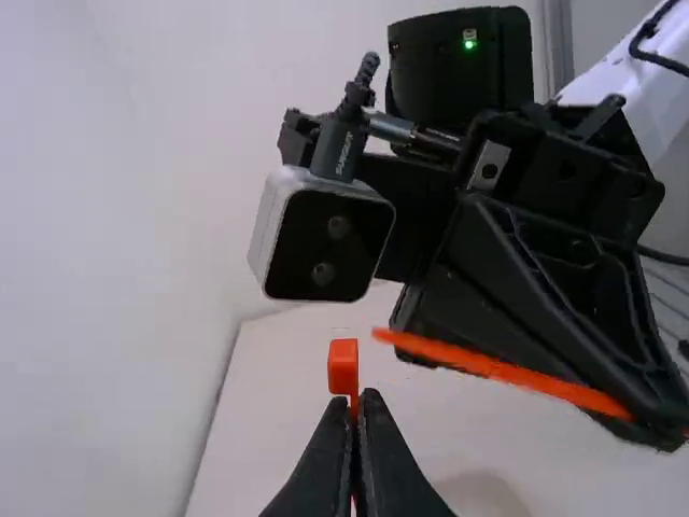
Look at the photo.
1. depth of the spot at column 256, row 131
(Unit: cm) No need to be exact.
About 84 cm
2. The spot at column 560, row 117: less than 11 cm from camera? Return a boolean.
False
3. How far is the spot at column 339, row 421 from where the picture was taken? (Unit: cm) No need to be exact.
About 8 cm
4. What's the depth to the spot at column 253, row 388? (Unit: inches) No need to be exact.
About 30 in
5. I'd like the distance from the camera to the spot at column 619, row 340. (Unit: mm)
About 113 mm
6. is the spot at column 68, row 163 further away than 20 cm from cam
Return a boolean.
True
